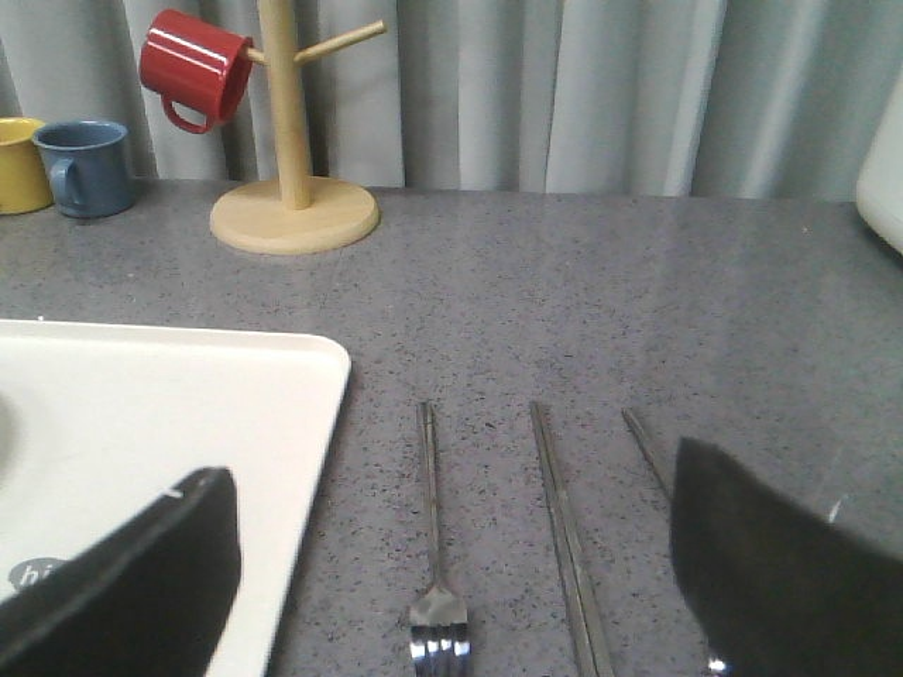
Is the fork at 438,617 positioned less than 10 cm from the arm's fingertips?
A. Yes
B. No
B

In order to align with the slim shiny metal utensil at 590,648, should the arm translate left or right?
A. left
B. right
B

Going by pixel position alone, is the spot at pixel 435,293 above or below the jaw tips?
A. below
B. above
B

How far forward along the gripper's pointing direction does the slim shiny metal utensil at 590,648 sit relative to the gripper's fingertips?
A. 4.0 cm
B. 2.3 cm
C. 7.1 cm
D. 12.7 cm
D

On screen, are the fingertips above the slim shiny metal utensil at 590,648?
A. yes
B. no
A

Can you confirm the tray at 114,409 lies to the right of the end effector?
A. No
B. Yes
A

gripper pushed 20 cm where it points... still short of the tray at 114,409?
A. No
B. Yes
B

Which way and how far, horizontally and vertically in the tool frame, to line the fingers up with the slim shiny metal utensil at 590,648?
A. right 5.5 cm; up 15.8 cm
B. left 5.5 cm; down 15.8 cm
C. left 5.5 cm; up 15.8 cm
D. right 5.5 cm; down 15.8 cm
D

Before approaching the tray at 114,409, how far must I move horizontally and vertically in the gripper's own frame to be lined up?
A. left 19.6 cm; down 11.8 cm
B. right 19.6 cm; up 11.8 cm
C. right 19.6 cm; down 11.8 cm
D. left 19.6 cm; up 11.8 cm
A

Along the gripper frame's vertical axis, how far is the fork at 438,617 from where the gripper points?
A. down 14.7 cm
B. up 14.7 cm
A

